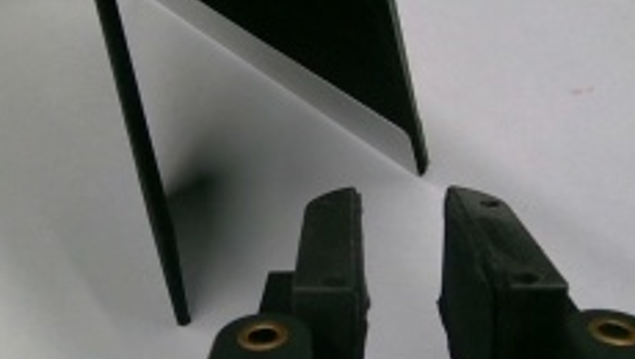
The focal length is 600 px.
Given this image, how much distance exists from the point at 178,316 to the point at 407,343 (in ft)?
0.216

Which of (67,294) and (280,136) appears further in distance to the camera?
(280,136)

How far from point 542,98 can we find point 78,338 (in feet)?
0.564

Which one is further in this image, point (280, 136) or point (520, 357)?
point (280, 136)

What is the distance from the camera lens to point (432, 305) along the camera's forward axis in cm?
17.0

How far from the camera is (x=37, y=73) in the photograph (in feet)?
0.803

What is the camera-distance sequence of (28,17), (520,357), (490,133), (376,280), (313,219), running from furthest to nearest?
(28,17)
(490,133)
(376,280)
(313,219)
(520,357)

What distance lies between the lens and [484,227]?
88 millimetres

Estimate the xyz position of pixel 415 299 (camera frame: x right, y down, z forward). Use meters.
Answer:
(0.029, 0.035, 0.172)

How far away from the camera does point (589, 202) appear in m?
0.185

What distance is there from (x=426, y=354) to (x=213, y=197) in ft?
0.282

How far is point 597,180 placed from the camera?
0.190 metres

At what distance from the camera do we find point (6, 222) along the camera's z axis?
203mm

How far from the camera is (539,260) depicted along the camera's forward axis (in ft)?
0.255

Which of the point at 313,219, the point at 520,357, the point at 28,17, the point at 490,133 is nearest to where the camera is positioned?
the point at 520,357

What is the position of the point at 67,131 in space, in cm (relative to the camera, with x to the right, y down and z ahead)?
(-9.1, -1.8, 22.5)

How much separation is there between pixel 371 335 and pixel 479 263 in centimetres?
9.2

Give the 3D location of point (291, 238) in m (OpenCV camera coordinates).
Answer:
(-0.008, 0.019, 0.189)

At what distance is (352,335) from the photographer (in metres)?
0.074

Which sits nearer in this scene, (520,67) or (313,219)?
(313,219)

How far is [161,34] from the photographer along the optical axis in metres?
0.252

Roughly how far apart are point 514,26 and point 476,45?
0.065 feet

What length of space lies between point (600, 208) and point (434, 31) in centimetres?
9.6
